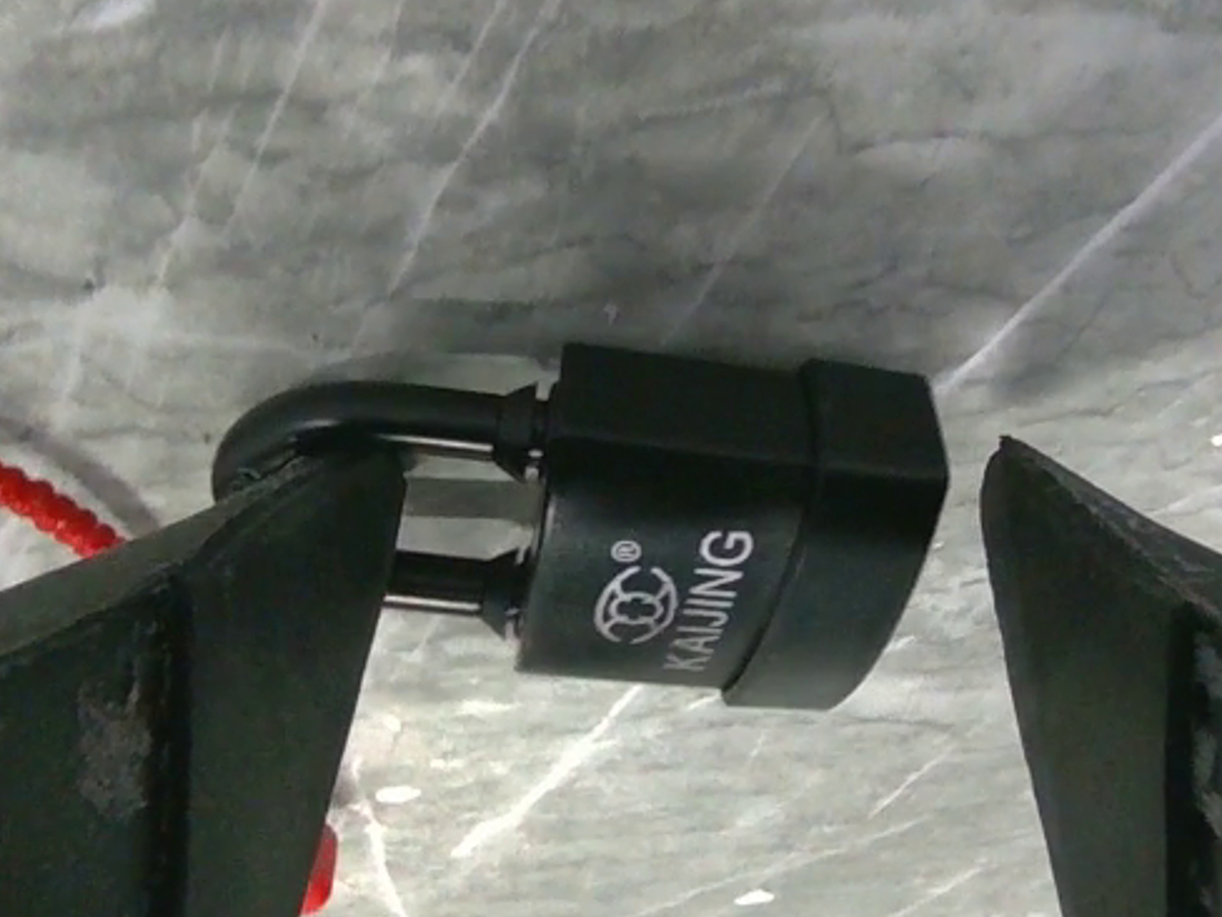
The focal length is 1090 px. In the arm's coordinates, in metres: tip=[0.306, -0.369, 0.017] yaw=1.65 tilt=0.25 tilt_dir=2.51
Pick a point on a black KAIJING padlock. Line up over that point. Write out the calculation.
Black KAIJING padlock: pixel (744, 482)
Spot straight below the gripper: (686, 451)
Gap right in the image ≈ 0.005 m
Gap up in the image ≈ 0.013 m (measured parallel to the ground, though from here the point appears below the landing spot)
Image right, in the arm's axes = (cos(yaw), sin(yaw)) = (cos(1.65), sin(1.65)) = (-0.079, 0.997)
Image up, in the arm's axes = (-sin(yaw), cos(yaw)) = (-0.997, -0.079)
Move = gap right × image right + gap up × image up = 0.005 × (-0.079, 0.997) + 0.013 × (-0.997, -0.079) = (-0.013, 0.004) m
Goal = tip + move = (0.306, -0.369) + (-0.013, 0.004) = (0.293, -0.365) m
Distance to move = √((-0.013)² + 0.004²) = 0.014 m
Lined up already (within 0.02 m)? 0.014 < 0.02, so yes
